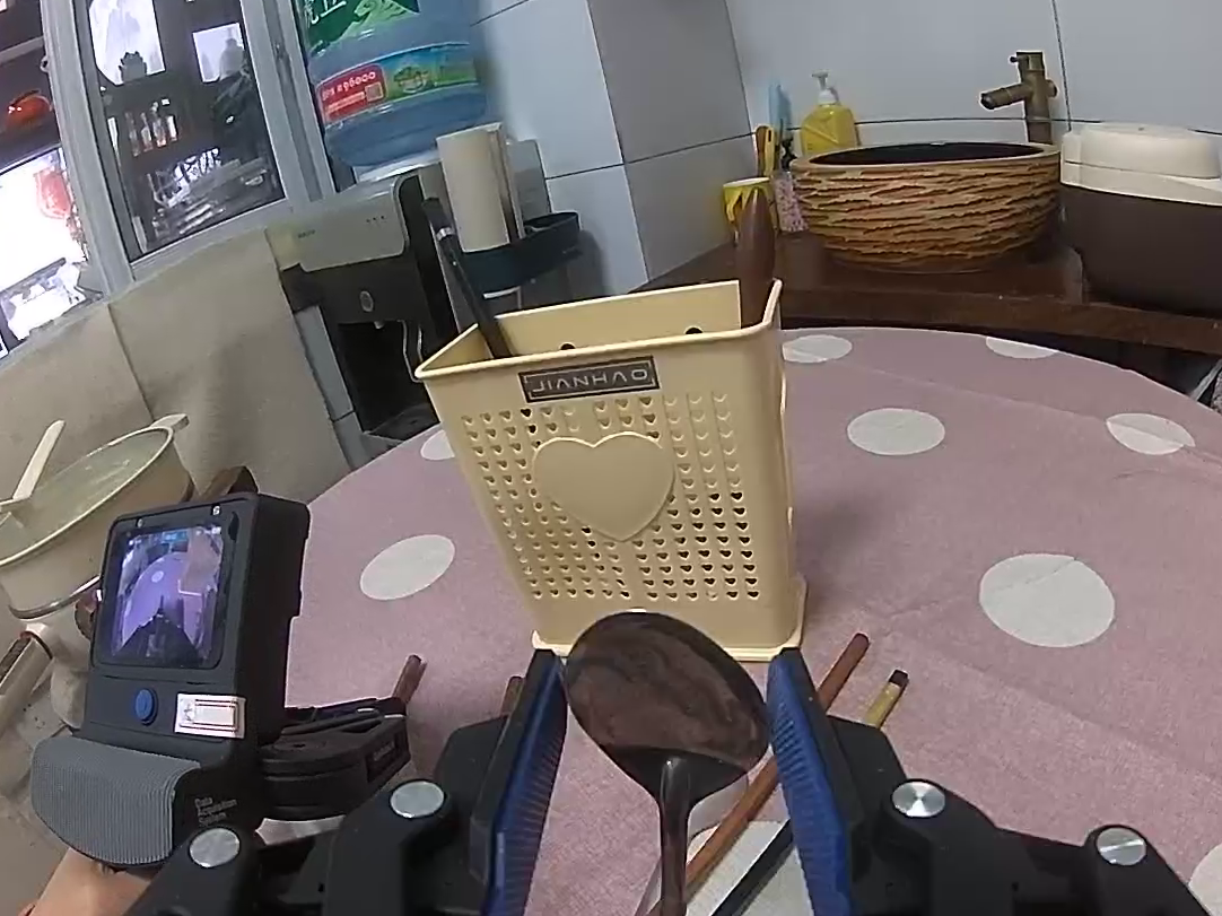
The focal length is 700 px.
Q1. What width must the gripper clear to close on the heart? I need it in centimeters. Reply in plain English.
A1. The real-world width of the heart is close to 5.4cm.

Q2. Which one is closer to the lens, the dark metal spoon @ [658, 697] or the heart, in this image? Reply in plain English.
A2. Looking at the dark metal spoon @ [658, 697] and the heart, the camera sits closer to the dark metal spoon.

